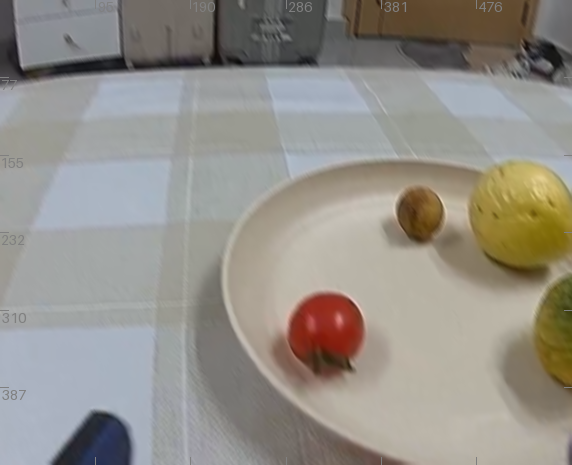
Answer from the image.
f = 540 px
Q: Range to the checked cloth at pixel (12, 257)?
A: 30.8 cm
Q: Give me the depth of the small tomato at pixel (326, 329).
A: 22.6 cm
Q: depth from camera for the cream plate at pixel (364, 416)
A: 22.3 cm
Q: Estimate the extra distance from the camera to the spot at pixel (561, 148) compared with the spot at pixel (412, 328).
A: 21.0 cm
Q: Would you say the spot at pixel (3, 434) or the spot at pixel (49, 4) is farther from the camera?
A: the spot at pixel (49, 4)
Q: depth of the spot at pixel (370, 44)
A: 263.4 cm
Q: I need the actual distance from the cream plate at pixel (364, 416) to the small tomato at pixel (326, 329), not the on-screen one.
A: 4.2 cm
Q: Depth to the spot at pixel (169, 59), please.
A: 195.0 cm
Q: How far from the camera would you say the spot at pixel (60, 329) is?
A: 26.1 cm
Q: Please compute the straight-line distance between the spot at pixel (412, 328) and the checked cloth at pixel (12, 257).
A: 24.2 cm
